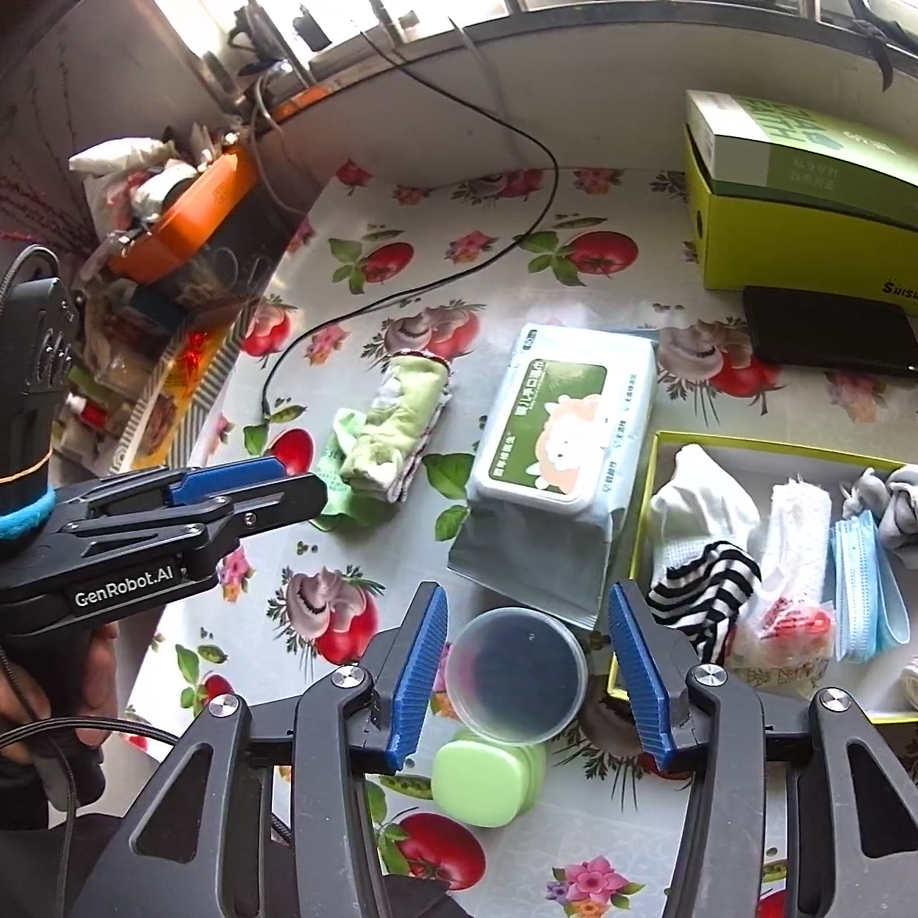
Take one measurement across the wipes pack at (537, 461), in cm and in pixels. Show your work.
True span ≈ 8.6 cm
Endpoints: (478, 445), (632, 488)
Apparent span = √((632 − 478)² + (488 − 445)²) = 160 px
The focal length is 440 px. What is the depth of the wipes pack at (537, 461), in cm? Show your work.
Distance from the camera = focal length × true span ÷ apparent span = 440 × 8.6 ÷ 160 = 23.6 cm
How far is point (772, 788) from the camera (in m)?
0.181
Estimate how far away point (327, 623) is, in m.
0.298
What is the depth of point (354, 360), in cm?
39.1
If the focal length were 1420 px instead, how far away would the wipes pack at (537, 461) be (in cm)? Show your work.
Distance from the camera = focal length × true span ÷ apparent span = 1420 × 8.6 ÷ 160 = 76.3 cm
